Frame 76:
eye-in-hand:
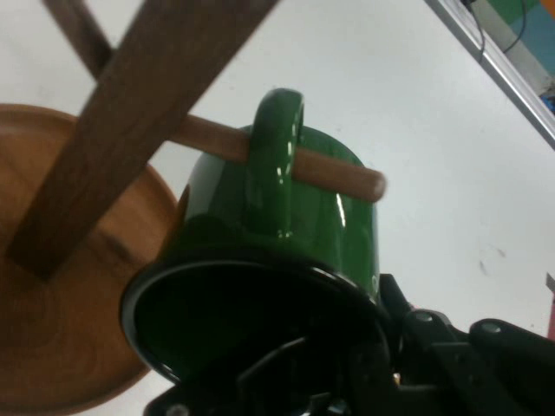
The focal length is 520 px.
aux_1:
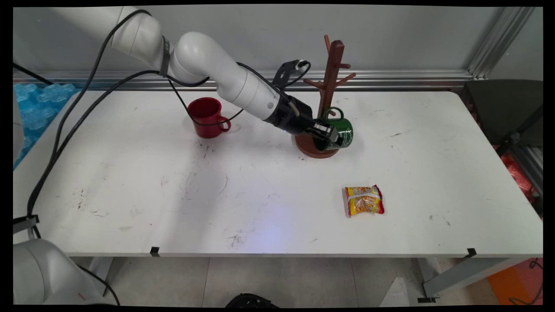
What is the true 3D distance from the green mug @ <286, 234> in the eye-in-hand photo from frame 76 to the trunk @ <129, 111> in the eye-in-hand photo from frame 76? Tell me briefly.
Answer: Best guess: 0.053 m.
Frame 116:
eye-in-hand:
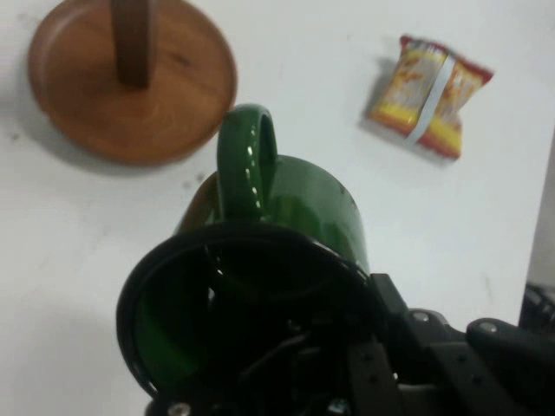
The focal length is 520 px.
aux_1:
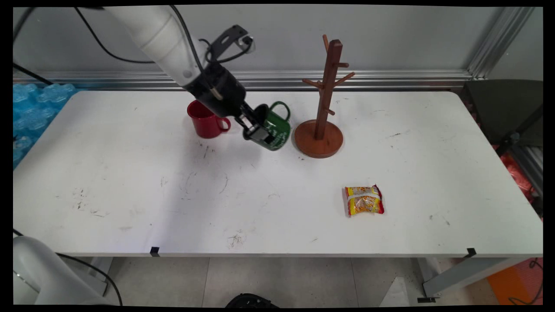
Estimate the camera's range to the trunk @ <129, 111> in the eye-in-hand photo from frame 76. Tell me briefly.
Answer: Somewhere near 0.139 m.
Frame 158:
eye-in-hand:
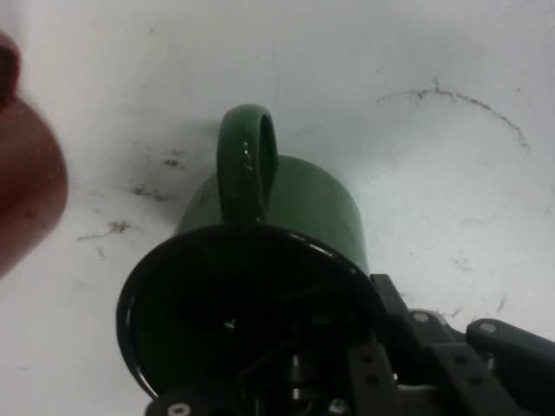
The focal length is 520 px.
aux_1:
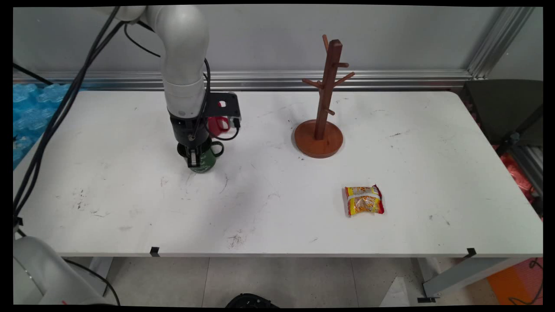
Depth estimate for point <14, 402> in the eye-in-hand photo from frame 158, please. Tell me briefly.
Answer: 0.320 m from the camera.
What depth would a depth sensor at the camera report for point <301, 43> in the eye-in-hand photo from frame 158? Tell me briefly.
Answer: Somewhere near 0.222 m.
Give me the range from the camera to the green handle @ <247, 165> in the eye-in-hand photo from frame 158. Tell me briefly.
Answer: About 0.138 m.
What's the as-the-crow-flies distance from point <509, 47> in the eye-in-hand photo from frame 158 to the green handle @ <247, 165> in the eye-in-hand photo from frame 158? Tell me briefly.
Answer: Somewhere around 0.140 m.
